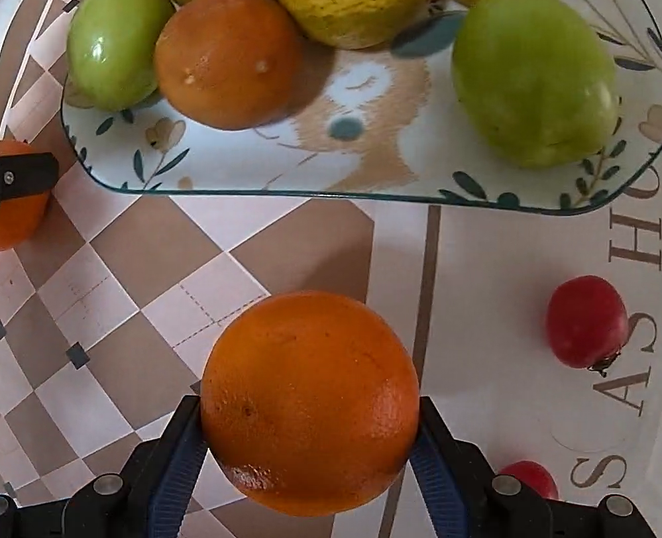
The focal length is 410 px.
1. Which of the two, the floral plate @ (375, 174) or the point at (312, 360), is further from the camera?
It would be the floral plate @ (375, 174).
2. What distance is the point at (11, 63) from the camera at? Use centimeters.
I'd say 22.3 cm.
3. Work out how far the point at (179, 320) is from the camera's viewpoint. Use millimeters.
It's about 171 mm away.
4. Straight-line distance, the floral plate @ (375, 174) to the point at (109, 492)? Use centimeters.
I get 12.0 cm.
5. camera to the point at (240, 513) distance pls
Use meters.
Roughly 0.158 m from the viewpoint.
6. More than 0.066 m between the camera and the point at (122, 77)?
yes
